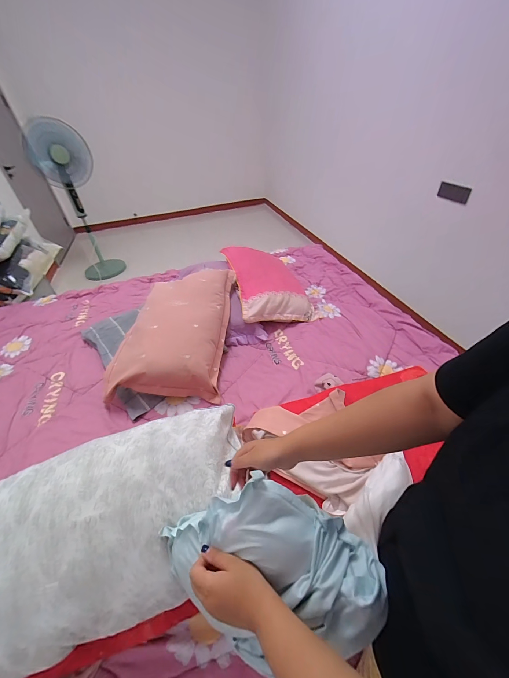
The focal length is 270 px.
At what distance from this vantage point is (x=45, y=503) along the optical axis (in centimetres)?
50.3

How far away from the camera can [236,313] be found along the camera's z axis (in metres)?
1.186

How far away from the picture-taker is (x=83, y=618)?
431mm

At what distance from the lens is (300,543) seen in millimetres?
358

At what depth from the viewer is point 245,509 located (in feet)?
1.207

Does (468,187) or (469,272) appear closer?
(468,187)

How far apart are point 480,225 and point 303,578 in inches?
72.84

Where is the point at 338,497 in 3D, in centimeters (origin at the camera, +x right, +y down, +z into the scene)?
(20.7, 39.0, 66.6)

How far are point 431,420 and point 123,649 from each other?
2.385 ft

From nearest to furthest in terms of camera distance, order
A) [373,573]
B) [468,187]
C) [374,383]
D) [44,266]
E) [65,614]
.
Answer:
[373,573] → [65,614] → [374,383] → [468,187] → [44,266]

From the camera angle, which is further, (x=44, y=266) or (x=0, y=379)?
(x=44, y=266)

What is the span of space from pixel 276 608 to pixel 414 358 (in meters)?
0.944

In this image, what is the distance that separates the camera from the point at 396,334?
1.120 metres

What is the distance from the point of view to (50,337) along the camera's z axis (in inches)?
51.06

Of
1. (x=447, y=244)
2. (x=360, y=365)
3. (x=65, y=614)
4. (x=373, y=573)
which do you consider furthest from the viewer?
(x=447, y=244)

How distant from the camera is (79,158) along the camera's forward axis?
7.178 feet

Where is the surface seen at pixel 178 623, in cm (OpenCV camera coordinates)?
(-15.5, 58.5, 55.7)

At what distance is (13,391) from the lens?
1050 millimetres

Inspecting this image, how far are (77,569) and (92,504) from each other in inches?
3.59

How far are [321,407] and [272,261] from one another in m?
0.912

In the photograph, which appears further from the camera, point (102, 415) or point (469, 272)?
point (469, 272)

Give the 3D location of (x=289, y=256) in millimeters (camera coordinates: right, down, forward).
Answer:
(211, -502, 1656)

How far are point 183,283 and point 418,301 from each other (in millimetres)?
1593
